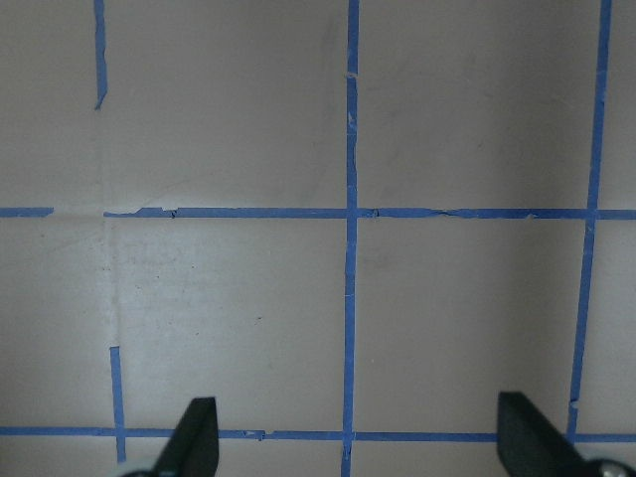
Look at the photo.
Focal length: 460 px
- Need depth of the spot at pixel (152, 367) from the camera.
Options: 20.2 cm | 48.9 cm | 13.0 cm | 31.4 cm
- 48.9 cm
- Could you estimate how far the spot at pixel (218, 253) is from the camera?
Options: 12.5 cm | 47.1 cm | 24.3 cm
- 47.1 cm
- Checking: how far is the spot at pixel (343, 445) from the spot at pixel (218, 253)?
Options: 24.6 cm | 52.5 cm | 11.5 cm | 112.4 cm
- 24.6 cm
